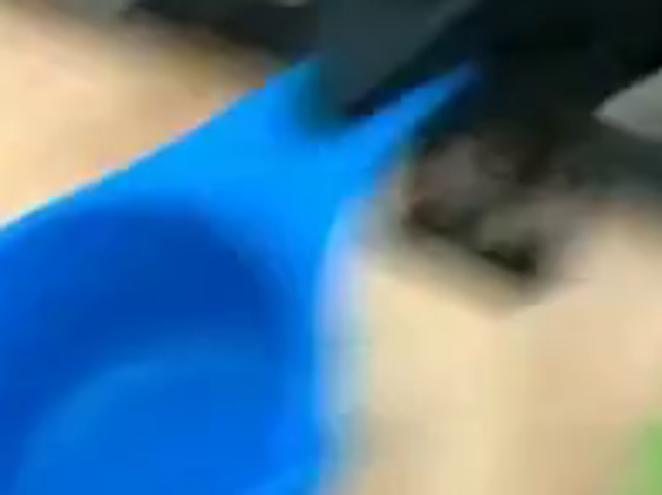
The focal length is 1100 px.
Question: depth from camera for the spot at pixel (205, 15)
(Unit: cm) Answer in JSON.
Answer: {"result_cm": 56.6}

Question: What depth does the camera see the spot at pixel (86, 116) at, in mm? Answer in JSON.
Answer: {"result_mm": 508}

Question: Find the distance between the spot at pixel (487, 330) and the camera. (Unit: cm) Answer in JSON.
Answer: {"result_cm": 49.3}

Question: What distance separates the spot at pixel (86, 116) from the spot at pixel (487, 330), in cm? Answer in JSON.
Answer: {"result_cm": 20.5}

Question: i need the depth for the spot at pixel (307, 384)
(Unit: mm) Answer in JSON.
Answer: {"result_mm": 191}

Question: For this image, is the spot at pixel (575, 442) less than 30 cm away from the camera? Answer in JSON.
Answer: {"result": false}

